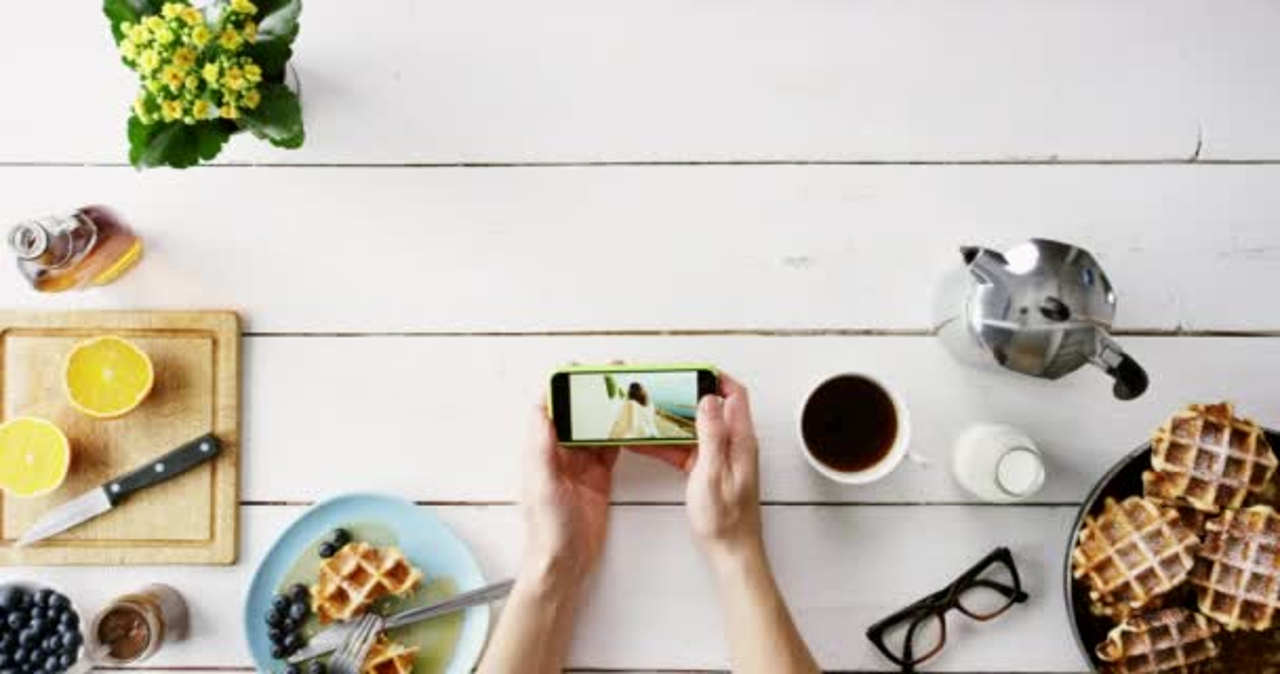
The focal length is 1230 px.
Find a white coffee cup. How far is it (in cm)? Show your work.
Location: (885, 458)
Endpoints: (807, 394), (900, 462)
Size in the image = √((900 − 807)² + (462 − 394)²) = 115 px
True size ≈ 8.8 cm
Depth = focal length × true size ÷ size in the image = 1230 × 8.8 ÷ 115 = 94.1 cm
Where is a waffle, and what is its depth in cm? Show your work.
Location: (1133, 554)
Endpoints: (1076, 578), (1186, 527)
Size in the image = √((1186 − 1076)² + (578 − 527)²) = 121 px
True size ≈ 8.9 cm
Depth = focal length × true size ÷ size in the image = 1230 × 8.9 ÷ 121 = 90.5 cm
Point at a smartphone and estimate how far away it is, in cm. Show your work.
Location: (630, 403)
Endpoints: (552, 409), (718, 390)
Size in the image = √((718 − 552)² + (409 − 390)²) = 167 px
True size ≈ 12.9 cm
Depth = focal length × true size ÷ size in the image = 1230 × 12.9 ÷ 167 = 95.0 cm
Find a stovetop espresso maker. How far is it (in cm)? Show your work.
Location: (1034, 312)
Endpoints: (942, 283), (1146, 373)
Size in the image = √((1146 − 942)² + (373 − 283)²) = 223 px
True size ≈ 16.1 cm
Depth = focal length × true size ÷ size in the image = 1230 × 16.1 ÷ 223 = 88.8 cm
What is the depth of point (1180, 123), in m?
1.014
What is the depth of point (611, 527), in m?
1.012
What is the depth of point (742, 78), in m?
1.013
